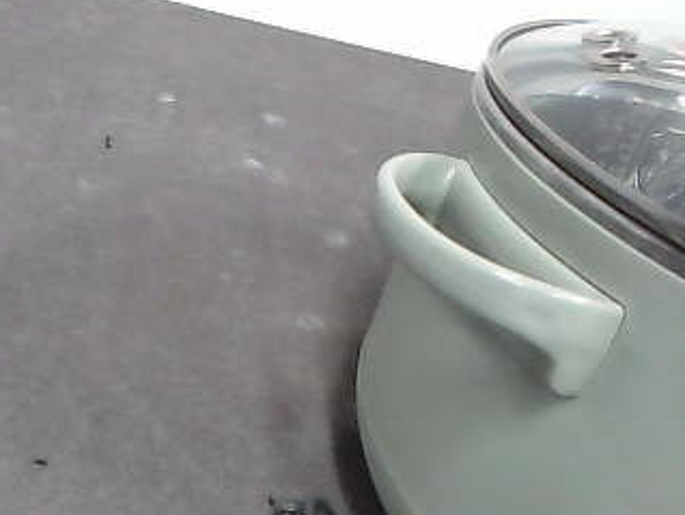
Is pixel <242, 121> nearer to the camera than pixel <82, 272>, or the other way round? Reply in plain English. Answer: For pixel <82, 272> versus pixel <242, 121>, closer to the camera is pixel <82, 272>.
Which has the lower depth value, pixel <332, 322> or pixel <169, 511>? Reply in plain English. Answer: Of pixel <332, 322> and pixel <169, 511>, nearest the camera position is pixel <169, 511>.
Out of pixel <328, 33> and pixel <108, 382>, which is closer in? Reply in plain English. Answer: Comparing pixel <328, 33> and pixel <108, 382>, the smaller distance from the camera belongs to pixel <108, 382>.
Work out how far pixel <291, 285> is from the camera's viewpoint. Reply in plain English. Answer: Seen from the camera, pixel <291, 285> lies at a depth of 42.4 cm.
Report the point-to-point distance between pixel <82, 272> and pixel <291, 285>. Reply in plain English. Answer: The estimated distance from pixel <291, 285> to pixel <82, 272> is 8.9 cm.
